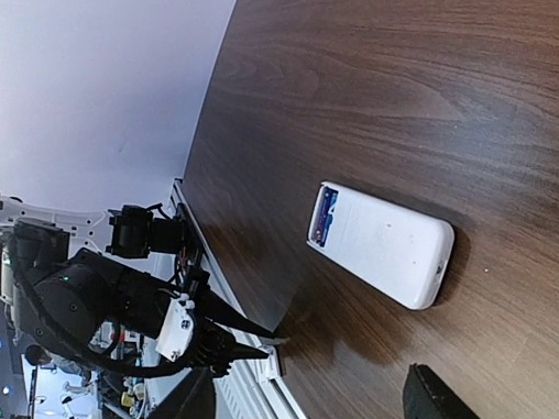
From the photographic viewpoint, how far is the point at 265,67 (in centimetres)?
47.5

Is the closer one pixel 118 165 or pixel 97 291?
pixel 97 291

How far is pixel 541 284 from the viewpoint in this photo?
0.481 ft

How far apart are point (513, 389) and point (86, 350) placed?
26.4cm

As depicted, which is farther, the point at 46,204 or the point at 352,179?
the point at 46,204

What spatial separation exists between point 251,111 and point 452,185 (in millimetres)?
345

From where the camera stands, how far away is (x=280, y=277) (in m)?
0.368

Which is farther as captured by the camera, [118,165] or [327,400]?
[118,165]

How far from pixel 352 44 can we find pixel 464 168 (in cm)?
17.3

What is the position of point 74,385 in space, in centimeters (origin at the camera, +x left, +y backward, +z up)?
(206.2, -307.8, -177.0)

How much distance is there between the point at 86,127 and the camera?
2.306ft

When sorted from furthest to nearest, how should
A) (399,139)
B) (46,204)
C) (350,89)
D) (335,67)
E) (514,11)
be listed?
1. (46,204)
2. (335,67)
3. (350,89)
4. (399,139)
5. (514,11)

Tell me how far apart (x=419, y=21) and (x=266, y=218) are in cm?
25.6

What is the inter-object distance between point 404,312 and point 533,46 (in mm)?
179

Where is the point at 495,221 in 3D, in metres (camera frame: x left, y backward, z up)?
(-0.114, -0.175, -0.008)

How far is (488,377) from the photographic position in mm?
163

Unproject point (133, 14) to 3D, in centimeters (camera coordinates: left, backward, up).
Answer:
(30.0, -64.3, 38.5)

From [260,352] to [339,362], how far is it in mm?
102

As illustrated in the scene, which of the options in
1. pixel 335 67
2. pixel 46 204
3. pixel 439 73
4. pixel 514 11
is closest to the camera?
pixel 514 11

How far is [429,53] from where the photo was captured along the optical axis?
22.7 cm

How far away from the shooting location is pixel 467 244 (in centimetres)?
19.0

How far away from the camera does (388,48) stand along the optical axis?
0.265m

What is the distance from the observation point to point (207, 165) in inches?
25.01
